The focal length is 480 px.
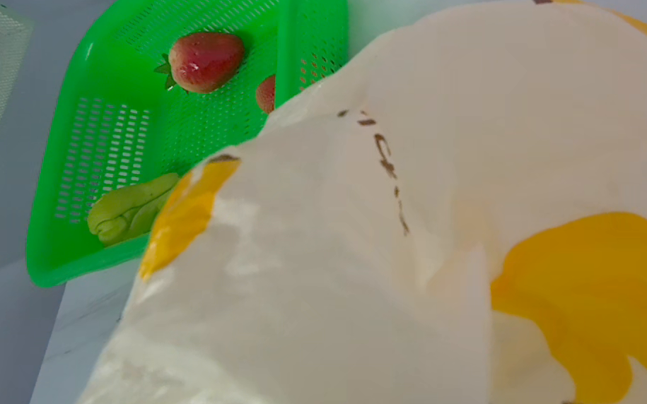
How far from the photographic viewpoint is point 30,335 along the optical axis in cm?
75.9

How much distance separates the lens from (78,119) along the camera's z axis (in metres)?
0.590

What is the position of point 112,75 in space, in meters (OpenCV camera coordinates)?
(-0.223, -0.137, 0.601)

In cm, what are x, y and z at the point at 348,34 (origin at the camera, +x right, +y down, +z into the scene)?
(2.4, -13.9, 41.7)

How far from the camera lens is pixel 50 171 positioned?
0.574 m

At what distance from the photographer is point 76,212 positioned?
0.576 metres

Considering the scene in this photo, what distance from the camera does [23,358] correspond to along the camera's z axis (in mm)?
757

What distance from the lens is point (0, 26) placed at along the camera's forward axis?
0.568 m

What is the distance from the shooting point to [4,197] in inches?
28.53

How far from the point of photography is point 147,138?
62.5cm

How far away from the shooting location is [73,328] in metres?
0.695

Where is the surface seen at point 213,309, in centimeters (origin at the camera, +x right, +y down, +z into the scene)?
(-1.8, 1.8, 10.0)

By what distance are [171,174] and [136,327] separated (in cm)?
47.3
